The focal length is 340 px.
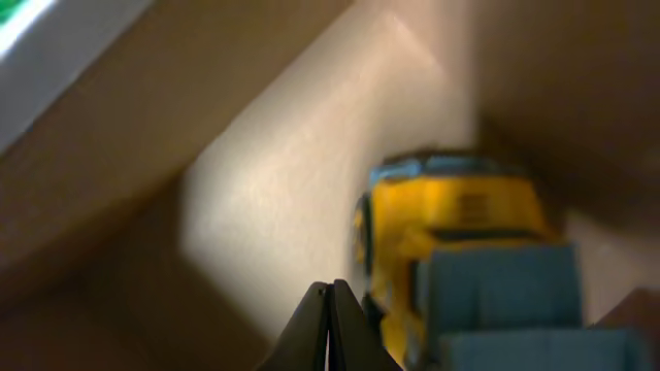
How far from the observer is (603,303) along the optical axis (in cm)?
15.7

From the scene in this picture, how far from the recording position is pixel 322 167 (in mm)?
148

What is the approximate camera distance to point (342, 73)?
14.5 cm

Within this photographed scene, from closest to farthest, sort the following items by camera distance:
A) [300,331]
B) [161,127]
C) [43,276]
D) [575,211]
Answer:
[300,331] < [161,127] < [43,276] < [575,211]

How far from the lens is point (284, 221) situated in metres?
0.149

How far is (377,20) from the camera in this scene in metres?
0.143

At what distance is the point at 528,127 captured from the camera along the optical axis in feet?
0.424

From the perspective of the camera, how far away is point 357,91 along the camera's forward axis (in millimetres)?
146

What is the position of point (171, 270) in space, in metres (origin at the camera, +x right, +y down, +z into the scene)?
(-0.070, 0.039, 0.149)

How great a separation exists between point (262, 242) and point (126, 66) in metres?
0.097

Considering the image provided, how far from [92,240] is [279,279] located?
77 mm

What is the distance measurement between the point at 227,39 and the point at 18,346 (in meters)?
0.131

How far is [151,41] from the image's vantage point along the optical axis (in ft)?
0.219

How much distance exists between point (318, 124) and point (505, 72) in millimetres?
74

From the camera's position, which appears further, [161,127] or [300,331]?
[161,127]

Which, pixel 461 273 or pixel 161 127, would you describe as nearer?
pixel 461 273

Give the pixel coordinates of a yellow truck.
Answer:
(454, 247)

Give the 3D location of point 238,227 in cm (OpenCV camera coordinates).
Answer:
(-3.9, 1.9, 14.9)
